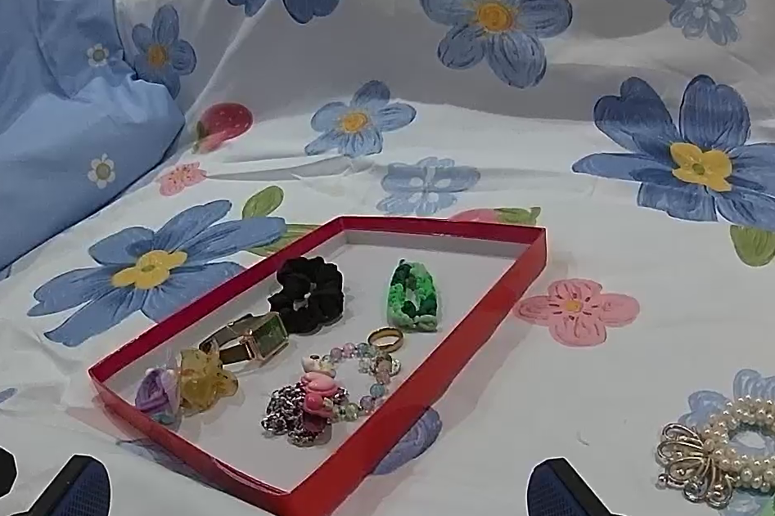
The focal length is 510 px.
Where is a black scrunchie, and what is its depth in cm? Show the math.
Location: (311, 301)
Endpoints: (270, 297), (341, 294)
Apparent size = sqrt((341 - 270)**2 + (297 - 294)**2) = 71 px
Actual size ~ 5.4 cm
Distance = focal length * actual size / apparent size = 510 * 5.4 / 71 = 38.8 cm
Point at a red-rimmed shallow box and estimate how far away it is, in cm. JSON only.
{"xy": [484, 267], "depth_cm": 37.8}
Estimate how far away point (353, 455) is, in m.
0.212
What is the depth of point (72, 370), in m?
0.367
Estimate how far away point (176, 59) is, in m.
0.756
